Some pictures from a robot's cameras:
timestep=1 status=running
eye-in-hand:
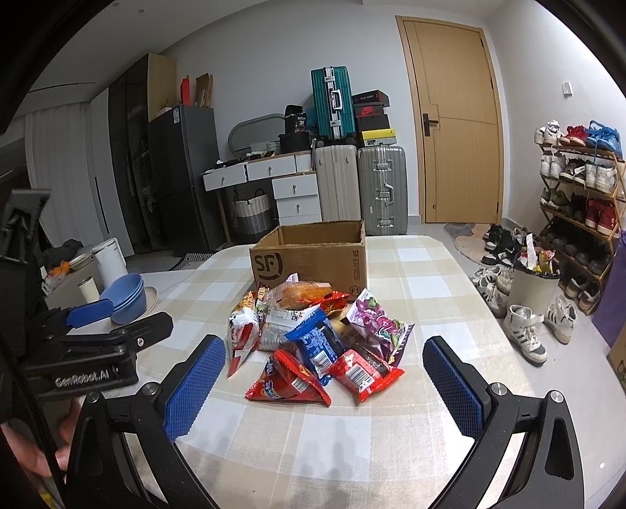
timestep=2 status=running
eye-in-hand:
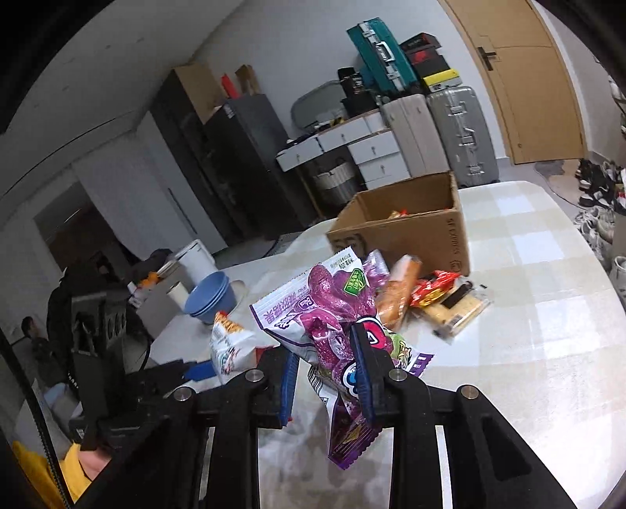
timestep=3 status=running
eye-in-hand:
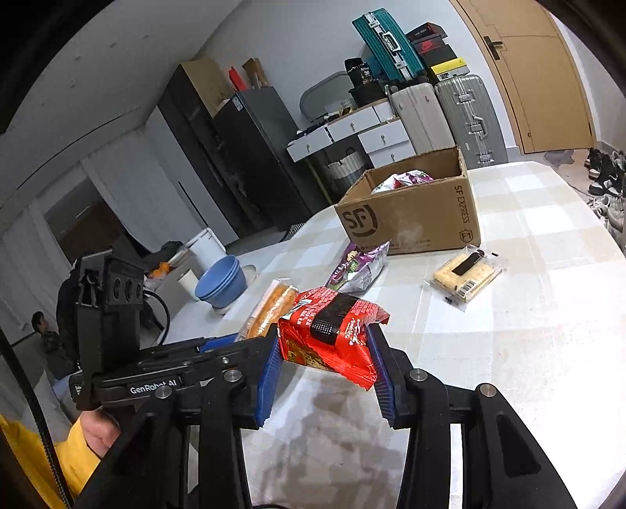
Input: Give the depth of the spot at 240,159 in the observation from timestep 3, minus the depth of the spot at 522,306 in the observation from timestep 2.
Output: 6.9 feet
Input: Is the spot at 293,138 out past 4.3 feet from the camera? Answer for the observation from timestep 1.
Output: yes
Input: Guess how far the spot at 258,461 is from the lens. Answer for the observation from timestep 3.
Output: roughly 0.7 feet
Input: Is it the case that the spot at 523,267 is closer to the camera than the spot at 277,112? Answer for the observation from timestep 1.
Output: yes
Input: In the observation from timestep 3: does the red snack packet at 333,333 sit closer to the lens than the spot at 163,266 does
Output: yes
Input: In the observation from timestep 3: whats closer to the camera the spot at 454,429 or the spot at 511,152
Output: the spot at 454,429
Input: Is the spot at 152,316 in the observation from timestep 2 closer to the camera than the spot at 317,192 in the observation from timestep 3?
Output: yes
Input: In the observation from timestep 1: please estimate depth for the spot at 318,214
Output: roughly 6.6 feet
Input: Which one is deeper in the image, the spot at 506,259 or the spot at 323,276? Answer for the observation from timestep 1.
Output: the spot at 506,259
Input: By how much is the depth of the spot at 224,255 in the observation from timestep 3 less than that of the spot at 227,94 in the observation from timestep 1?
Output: 2.7 feet
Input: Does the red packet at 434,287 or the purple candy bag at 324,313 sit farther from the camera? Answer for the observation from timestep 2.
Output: the red packet
